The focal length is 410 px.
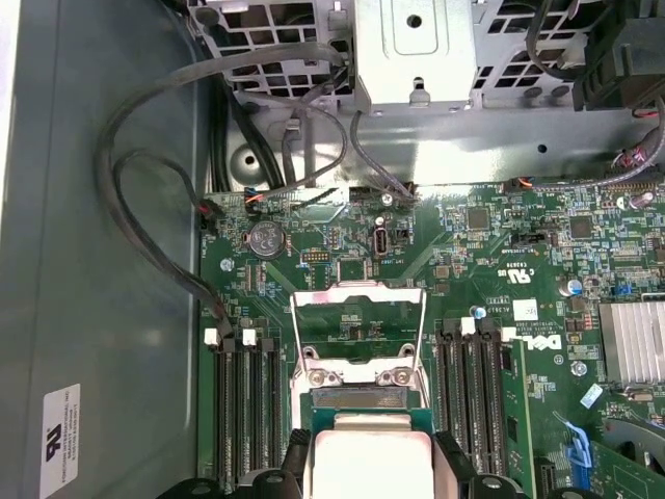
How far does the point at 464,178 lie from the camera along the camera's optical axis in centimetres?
25.7

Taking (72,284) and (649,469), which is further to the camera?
(649,469)

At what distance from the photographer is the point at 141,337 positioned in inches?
6.98

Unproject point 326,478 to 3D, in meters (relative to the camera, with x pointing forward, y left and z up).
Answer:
(0.132, 0.002, -0.072)

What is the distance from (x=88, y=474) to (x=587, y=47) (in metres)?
0.28

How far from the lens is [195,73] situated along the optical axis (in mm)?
162

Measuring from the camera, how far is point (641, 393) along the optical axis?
0.22m

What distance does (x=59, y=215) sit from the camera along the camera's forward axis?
0.13 metres

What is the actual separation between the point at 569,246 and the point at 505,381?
8.6cm

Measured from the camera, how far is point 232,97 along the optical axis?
10.45 inches

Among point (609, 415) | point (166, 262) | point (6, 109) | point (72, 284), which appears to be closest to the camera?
point (6, 109)

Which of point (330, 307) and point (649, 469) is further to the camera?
point (330, 307)

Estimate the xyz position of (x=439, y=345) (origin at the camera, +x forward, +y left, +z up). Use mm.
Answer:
(225, -58, -50)

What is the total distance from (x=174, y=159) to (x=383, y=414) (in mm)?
166

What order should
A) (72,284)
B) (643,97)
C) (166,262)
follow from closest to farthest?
(72,284) < (166,262) < (643,97)

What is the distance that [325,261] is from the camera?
9.39 inches

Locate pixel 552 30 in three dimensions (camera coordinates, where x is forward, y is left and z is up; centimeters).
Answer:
(20.3, -11.0, 11.2)

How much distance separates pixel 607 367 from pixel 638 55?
15.6 cm

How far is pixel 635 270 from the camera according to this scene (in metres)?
0.23

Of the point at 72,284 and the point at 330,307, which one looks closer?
the point at 72,284

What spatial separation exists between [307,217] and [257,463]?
0.14 meters

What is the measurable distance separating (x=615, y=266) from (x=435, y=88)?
0.510ft

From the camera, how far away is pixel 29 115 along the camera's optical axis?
0.12m
